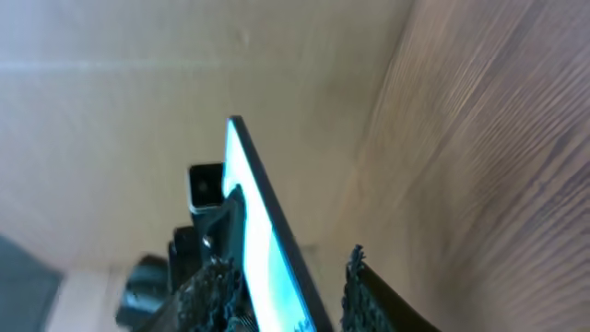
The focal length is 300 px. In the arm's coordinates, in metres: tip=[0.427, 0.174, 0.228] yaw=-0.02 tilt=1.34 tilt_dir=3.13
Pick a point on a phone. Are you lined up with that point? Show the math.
Phone: pixel (267, 240)
Where the gripper would land if it went straight down: right of the picture
Offset right in the picture ≈ -0.036 m
Offset up in the picture ≈ -0.014 m
Picture right, in the arm's axes = (cos(yaw), sin(yaw)) = (cos(-0.02), sin(-0.02)) = (1.000, -0.020)
Picture up, in the arm's axes = (-sin(yaw), cos(yaw)) = (0.020, 1.000)
Move = offset right × picture right + offset up × picture up = -0.036 × (1.000, -0.020) + (-0.014) × (0.020, 1.000) = (-0.036, -0.013) m
Target = tip + move = (0.427, 0.174) + (-0.036, -0.013) = (0.391, 0.161) m
Distance to move = √((-0.036)² + (-0.013)²) = 0.038 m
Lined up (within 0.02 m)? 0.038 ≥ 0.02, so no
